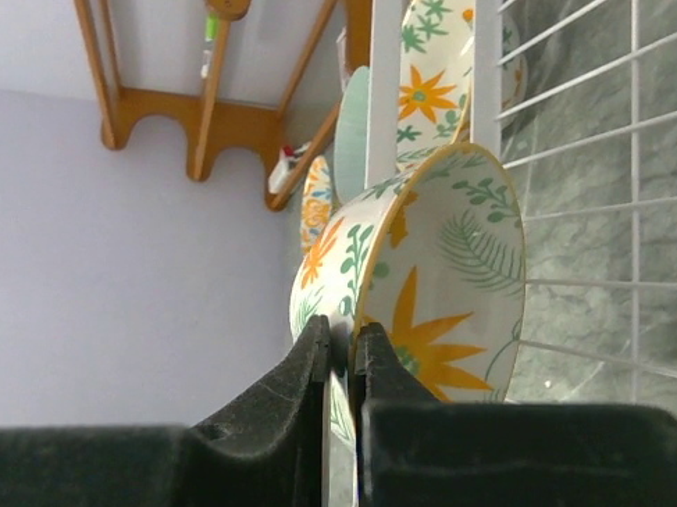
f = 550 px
<question>Camera-to-pixel column 655, row 86 range?</question>
<answer>About 22.4 centimeters</answer>
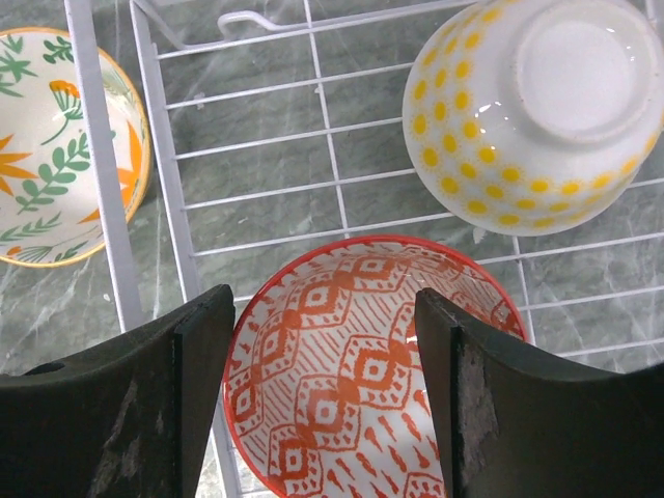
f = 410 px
<question>Camera-to-pixel column 248, row 93 range?</question>
<answer>About 25.9 centimeters</answer>
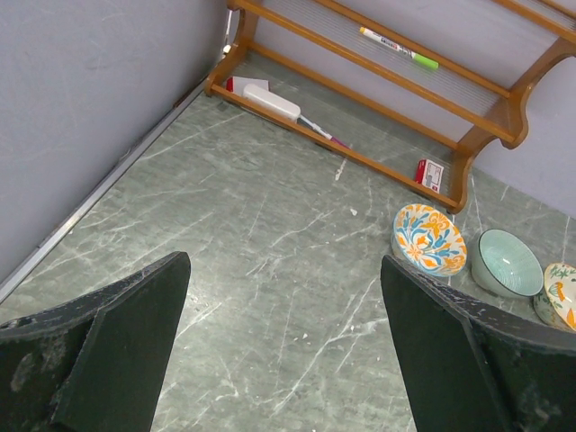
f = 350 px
<question>Camera-to-pixel column 363, row 283 range?</question>
<answer>About 49.9 centimeters</answer>
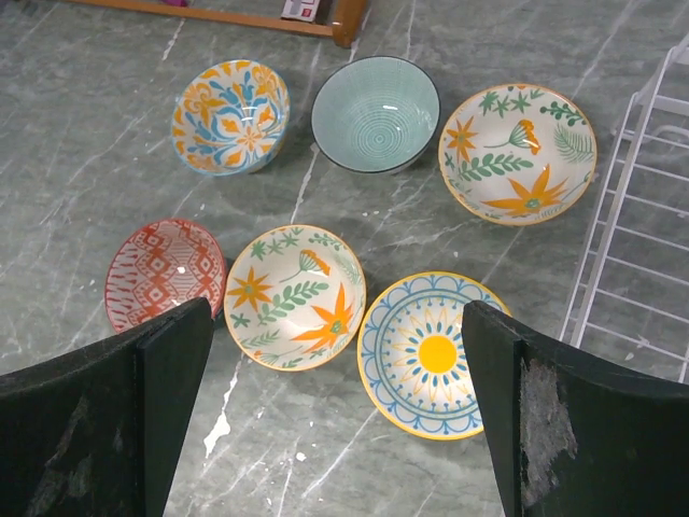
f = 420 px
<question>Camera-to-pixel column 114, row 71 range?</question>
<answer>About 50.8 centimeters</answer>
